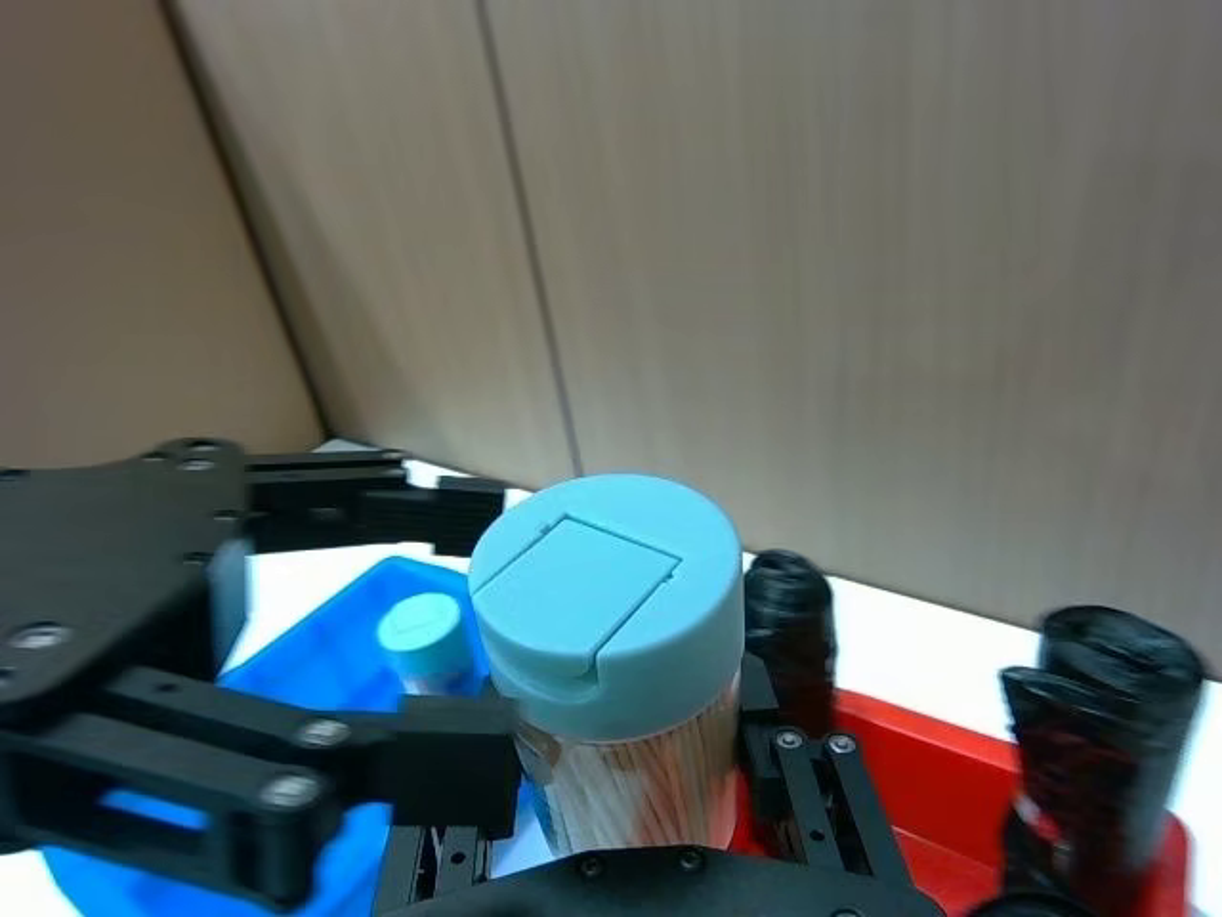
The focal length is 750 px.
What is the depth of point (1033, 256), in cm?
36.9
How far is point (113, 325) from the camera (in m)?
0.697
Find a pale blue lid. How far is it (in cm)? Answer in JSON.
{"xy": [604, 583], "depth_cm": 11.5}
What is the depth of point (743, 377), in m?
0.512
